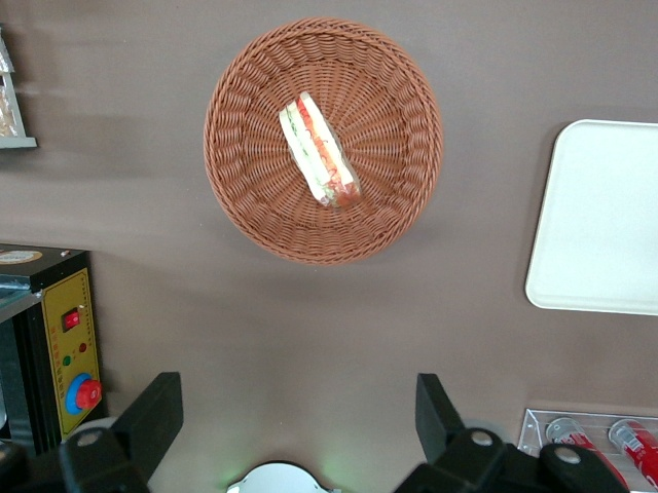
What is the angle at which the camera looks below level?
74 deg
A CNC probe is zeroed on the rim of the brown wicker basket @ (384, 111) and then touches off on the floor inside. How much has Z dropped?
4.7 cm
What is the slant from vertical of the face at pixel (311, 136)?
53 deg
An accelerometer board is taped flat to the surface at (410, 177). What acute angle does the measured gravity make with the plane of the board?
30 deg
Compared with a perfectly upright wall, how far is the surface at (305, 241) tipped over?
34 deg
